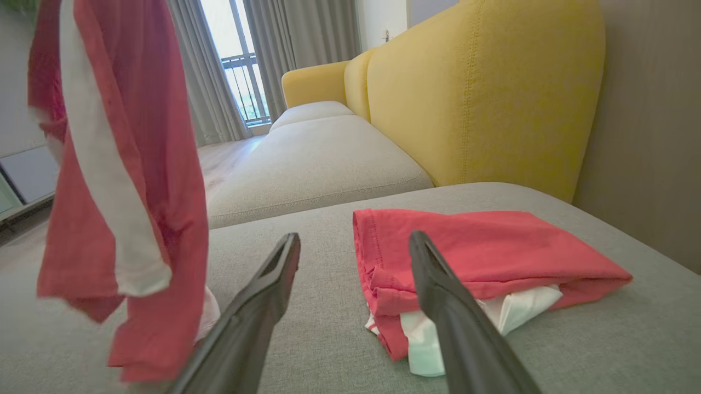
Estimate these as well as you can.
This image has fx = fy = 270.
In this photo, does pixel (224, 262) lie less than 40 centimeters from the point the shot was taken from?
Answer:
Yes.
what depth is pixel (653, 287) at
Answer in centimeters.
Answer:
22.0 centimeters.
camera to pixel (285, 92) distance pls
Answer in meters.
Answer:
2.607 meters.
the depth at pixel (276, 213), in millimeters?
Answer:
589 millimeters.
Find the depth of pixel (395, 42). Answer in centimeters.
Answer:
94.9 centimeters.
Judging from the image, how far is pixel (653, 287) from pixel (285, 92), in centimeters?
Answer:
285.7 centimeters.
